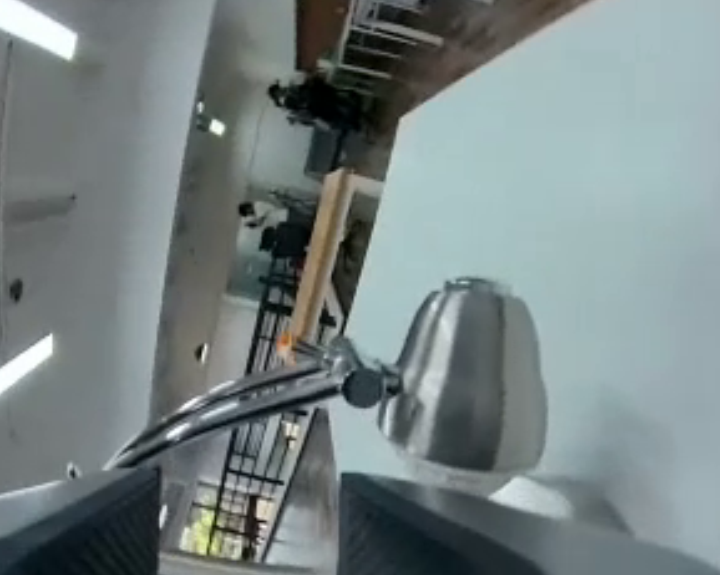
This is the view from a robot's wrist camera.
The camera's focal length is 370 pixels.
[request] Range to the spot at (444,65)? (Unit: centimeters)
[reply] Estimated at 272.4cm.
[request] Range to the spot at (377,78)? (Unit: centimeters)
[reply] Estimated at 496.6cm.
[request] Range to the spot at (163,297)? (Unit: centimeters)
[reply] Estimated at 379.3cm.
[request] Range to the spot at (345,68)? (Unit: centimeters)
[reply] Estimated at 442.8cm.
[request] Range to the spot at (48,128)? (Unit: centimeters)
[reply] Estimated at 255.3cm.
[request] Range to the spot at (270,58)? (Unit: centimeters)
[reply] Estimated at 452.4cm.
